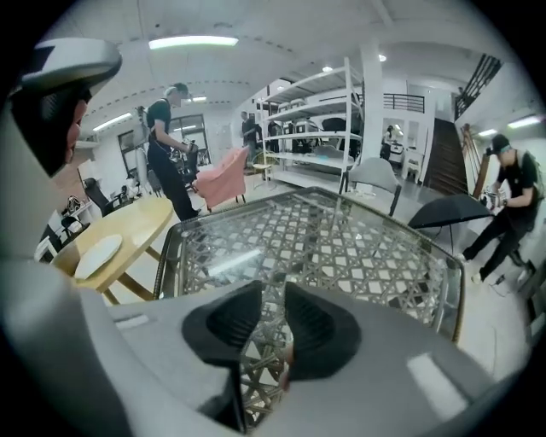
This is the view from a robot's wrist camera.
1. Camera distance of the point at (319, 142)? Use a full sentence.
The depth of the point at (319, 142) is 2.240 meters.
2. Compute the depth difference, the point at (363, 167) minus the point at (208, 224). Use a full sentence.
How much farther the point at (363, 167) is than the point at (208, 224) from the camera: 0.666 meters.
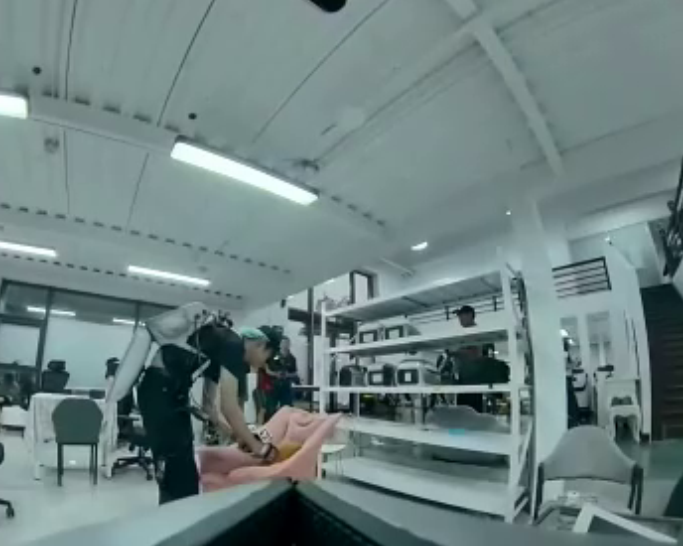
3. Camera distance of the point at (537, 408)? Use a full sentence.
The depth of the point at (537, 408) is 1.956 meters.
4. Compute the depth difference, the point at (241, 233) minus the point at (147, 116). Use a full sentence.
How much farther the point at (241, 233) is than the point at (147, 116) from the camera: 1.725 meters.
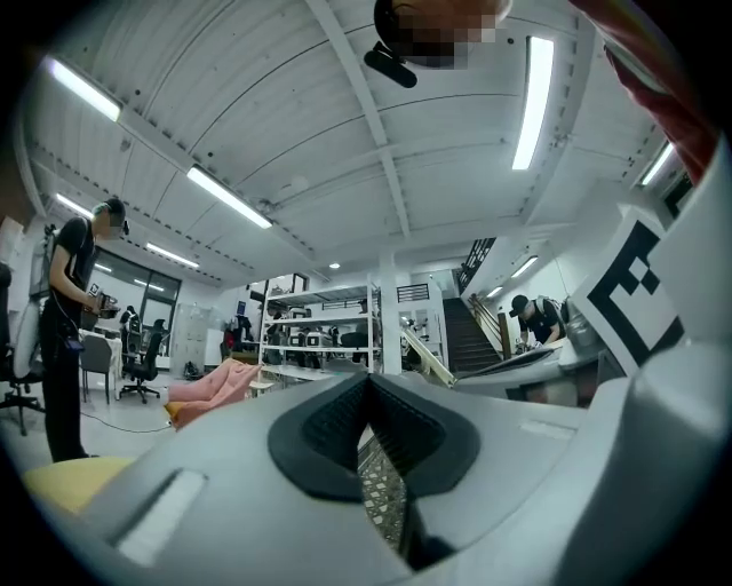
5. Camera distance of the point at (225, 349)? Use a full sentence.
The depth of the point at (225, 349) is 3.964 meters.
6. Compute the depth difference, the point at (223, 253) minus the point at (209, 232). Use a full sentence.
How much farther the point at (223, 253) is than the point at (209, 232) from the camera: 0.722 meters.
